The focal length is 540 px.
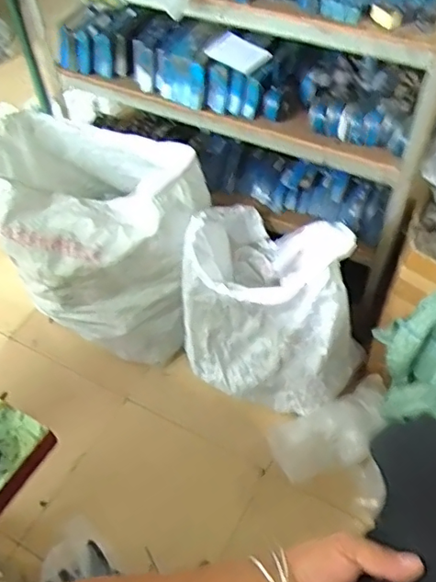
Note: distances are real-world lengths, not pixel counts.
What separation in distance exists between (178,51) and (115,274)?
619 millimetres

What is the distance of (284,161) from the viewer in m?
1.678

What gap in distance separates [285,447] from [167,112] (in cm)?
100.7

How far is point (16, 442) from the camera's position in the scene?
85.1 cm

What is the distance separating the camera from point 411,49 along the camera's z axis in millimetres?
1066

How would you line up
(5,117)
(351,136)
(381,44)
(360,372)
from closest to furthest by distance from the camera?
1. (381,44)
2. (351,136)
3. (5,117)
4. (360,372)

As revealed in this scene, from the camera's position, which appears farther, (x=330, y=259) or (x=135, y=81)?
(x=135, y=81)

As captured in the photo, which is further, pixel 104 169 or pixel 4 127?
pixel 104 169

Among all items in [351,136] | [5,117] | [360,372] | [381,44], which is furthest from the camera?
[360,372]

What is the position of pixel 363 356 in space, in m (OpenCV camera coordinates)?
(0.445, 0.199, 1.638)

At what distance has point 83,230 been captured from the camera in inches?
59.63

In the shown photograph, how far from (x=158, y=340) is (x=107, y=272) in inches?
11.83

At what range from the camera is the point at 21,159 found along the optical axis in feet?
5.288

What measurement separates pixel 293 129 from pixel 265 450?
900 mm

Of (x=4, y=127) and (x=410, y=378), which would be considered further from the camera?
(x=4, y=127)

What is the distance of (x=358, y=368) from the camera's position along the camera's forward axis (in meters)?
1.629

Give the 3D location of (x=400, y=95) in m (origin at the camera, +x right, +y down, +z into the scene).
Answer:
(0.471, -0.503, 1.408)

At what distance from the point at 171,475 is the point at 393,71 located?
1274 millimetres

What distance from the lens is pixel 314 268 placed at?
127.5 cm

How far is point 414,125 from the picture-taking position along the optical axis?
1.195 meters

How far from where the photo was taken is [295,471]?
155.2 centimetres

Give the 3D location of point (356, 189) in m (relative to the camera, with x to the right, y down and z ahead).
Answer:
(0.386, -0.280, 1.512)

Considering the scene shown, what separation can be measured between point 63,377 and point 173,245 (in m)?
0.565
